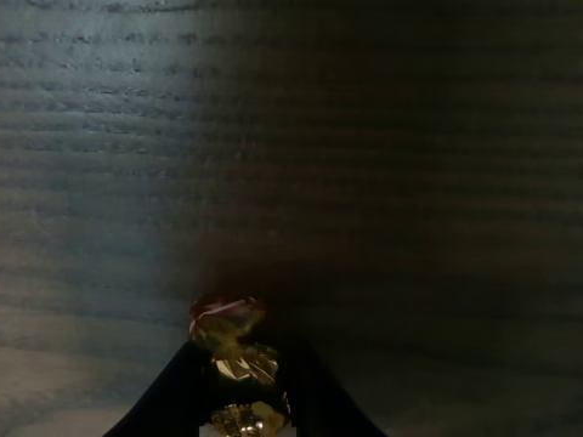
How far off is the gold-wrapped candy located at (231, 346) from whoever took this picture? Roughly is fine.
Maybe 79 mm.

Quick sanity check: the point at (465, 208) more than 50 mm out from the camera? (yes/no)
yes

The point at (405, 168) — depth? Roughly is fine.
81 mm from the camera.

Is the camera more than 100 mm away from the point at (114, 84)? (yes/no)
no

